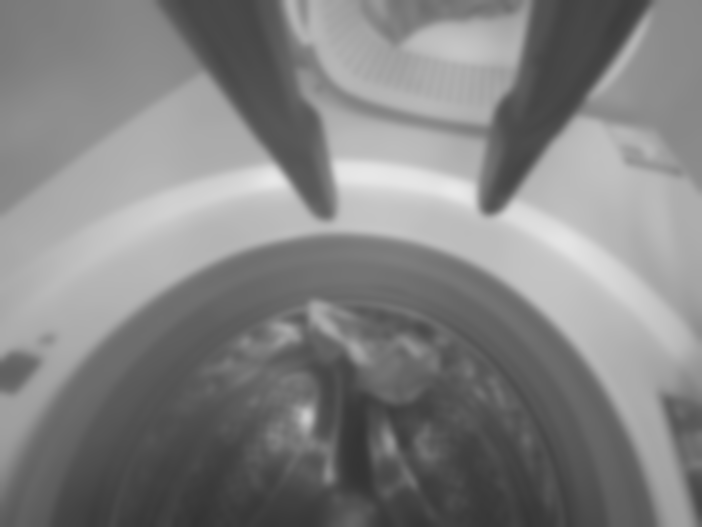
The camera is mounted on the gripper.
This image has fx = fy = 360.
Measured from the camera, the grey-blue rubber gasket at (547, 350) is 227 millimeters away.
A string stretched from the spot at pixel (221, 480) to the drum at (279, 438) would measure 89 millimeters.
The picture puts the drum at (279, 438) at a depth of 527 millimeters.
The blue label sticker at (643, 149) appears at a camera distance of 368 millimeters.
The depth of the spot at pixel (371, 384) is 384 millimeters.
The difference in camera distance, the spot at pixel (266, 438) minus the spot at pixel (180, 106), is 123 millimeters.
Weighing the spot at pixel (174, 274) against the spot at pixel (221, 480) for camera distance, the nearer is the spot at pixel (174, 274).
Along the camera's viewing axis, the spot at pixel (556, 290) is 256 millimeters out.
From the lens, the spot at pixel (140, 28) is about 517 millimeters away.
